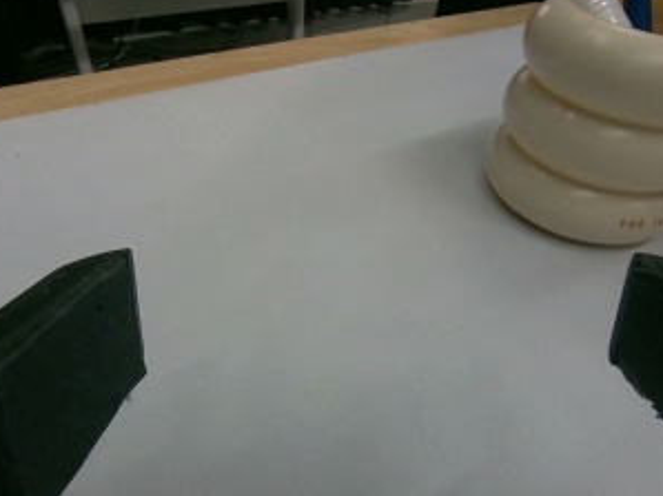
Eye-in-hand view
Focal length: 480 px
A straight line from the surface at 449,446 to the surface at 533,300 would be 8.5 centimetres long.
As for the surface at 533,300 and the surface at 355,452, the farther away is the surface at 533,300.
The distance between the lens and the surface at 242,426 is 16.1 centimetres.
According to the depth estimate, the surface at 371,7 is 248.2 centimetres from the camera.
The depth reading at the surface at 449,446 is 16.1 centimetres.
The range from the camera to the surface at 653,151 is 20.3 centimetres.
